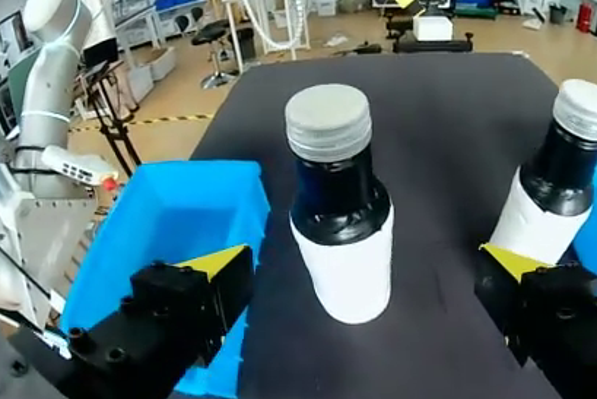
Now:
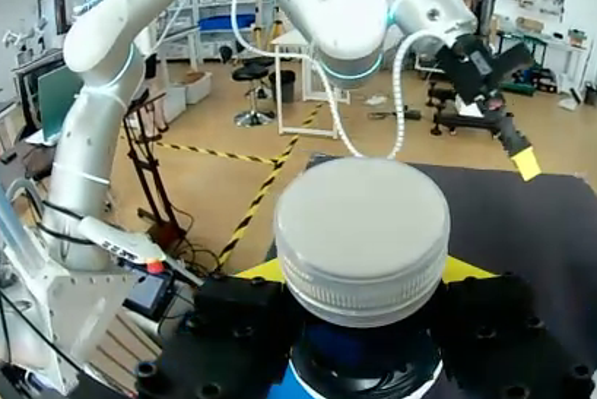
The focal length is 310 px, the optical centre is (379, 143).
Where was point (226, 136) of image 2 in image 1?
[194, 101]
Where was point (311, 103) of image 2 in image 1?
[273, 54]
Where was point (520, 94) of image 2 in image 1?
[482, 18]
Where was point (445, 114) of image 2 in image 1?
[404, 42]
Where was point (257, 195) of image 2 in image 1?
hidden
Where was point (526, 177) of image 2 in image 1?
[402, 4]
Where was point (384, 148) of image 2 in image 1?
hidden
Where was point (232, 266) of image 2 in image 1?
hidden
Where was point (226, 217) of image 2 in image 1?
hidden
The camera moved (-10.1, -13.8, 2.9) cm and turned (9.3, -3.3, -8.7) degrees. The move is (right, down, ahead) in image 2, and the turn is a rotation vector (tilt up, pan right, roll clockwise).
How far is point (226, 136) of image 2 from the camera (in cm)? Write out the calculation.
Same point in image 1: (194, 101)
Lens distortion: too large to triangulate
Depth ≈ 216.0 cm
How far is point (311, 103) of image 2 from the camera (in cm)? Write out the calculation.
Same point in image 1: (273, 54)
Lens distortion: too large to triangulate
Depth ≈ 284.2 cm
